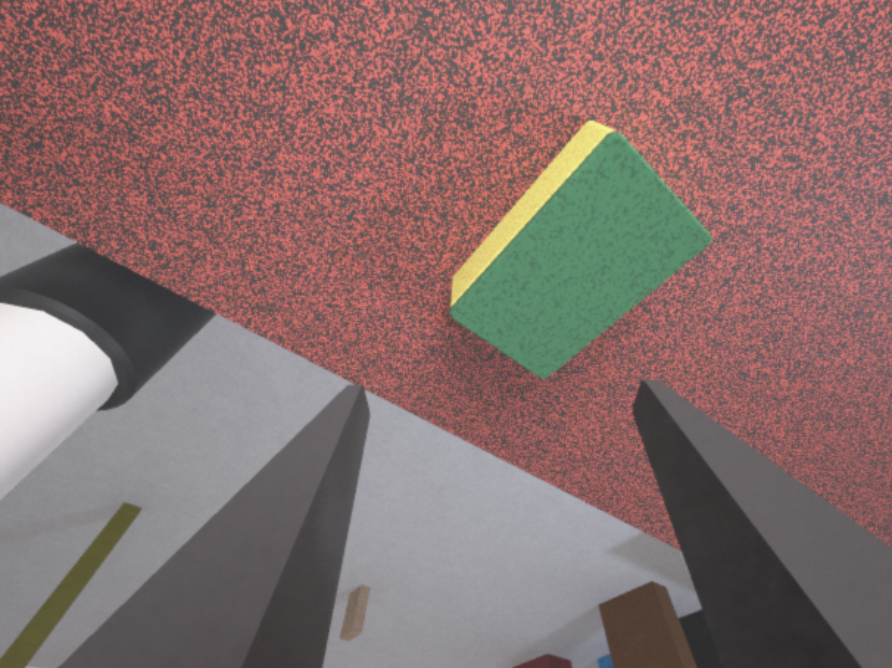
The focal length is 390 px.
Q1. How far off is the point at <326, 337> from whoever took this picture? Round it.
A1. Roughly 24 centimetres.

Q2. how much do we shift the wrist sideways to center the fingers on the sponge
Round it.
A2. 4 centimetres to the right.

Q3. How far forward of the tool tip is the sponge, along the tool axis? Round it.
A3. Roughly 7 centimetres.

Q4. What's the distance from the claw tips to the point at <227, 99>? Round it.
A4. Roughly 17 centimetres.

